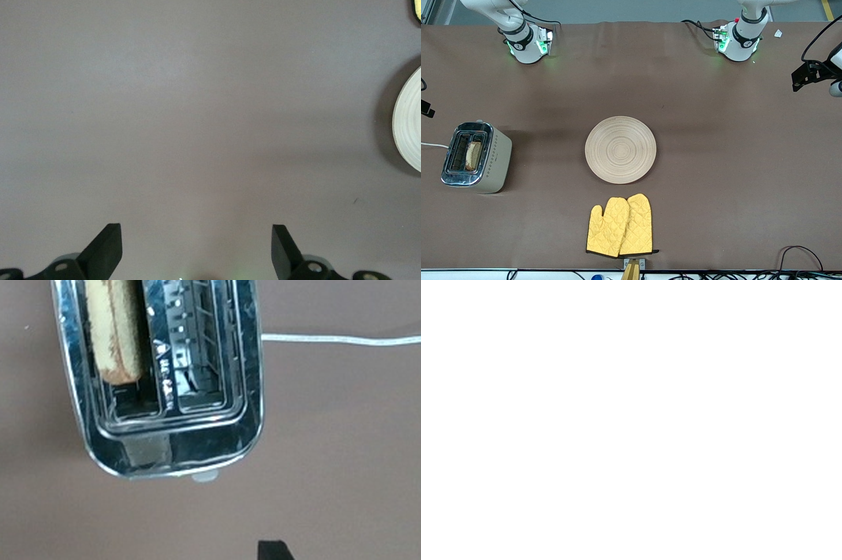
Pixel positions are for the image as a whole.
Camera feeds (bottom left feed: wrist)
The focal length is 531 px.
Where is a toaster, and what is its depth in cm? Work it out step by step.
Pixel: (157, 317)
Endpoints: (59, 330), (255, 304)
Size in pixels = sqrt((255 - 59)^2 + (330 - 304)^2) = 198 px
Real size ≈ 15.2 cm
Depth = focal length * real size / size in pixels = 531 * 15.2 / 198 = 40.8 cm
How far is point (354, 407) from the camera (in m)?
0.605
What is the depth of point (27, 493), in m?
0.619
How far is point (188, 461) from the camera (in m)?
0.430
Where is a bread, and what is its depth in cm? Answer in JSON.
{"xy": [114, 316], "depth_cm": 40.9}
